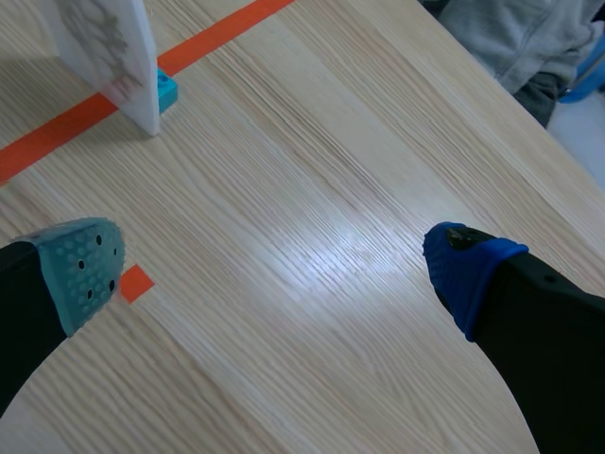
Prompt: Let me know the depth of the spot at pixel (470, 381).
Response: 29.1 cm

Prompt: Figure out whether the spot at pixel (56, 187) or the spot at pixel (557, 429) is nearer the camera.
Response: the spot at pixel (557, 429)

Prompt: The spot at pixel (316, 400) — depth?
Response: 25.6 cm

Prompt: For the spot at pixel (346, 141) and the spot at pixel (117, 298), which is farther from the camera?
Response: the spot at pixel (346, 141)

